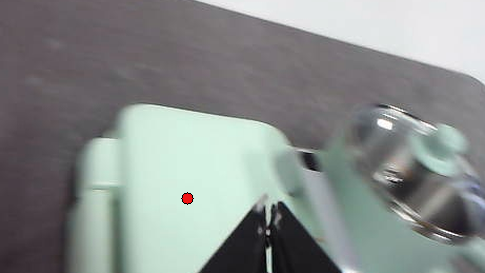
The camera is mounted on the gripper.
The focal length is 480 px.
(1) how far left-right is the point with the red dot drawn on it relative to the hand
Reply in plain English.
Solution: The left/right displacement of the point with the red dot drawn on it relative to the tool tip is 6.2 centimeters left.
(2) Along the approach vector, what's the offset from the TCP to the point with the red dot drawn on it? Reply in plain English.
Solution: To be level with the point with the red dot drawn on it, the gripper must still advance 20.7 centimeters.
